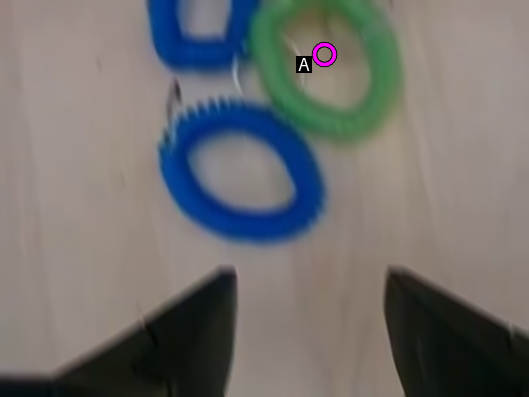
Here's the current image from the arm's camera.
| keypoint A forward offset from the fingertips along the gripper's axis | 6.6 centimeters |
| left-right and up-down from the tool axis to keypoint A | right by 0.8 centimeters; up by 5.4 centimeters |
